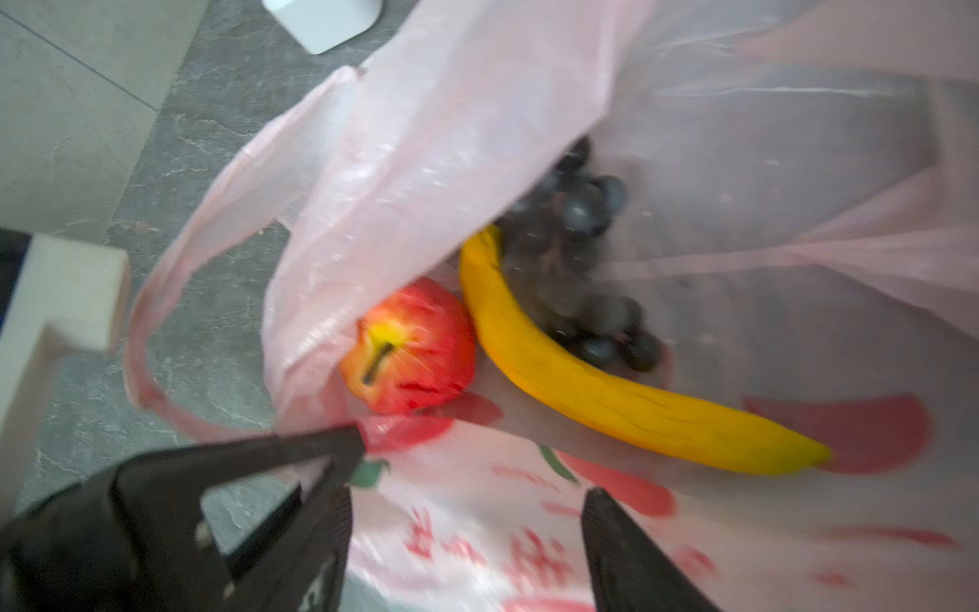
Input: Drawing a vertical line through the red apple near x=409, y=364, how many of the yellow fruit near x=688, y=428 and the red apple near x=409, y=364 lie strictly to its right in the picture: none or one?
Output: One.
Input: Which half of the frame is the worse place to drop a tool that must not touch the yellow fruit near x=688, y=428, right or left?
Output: Right.
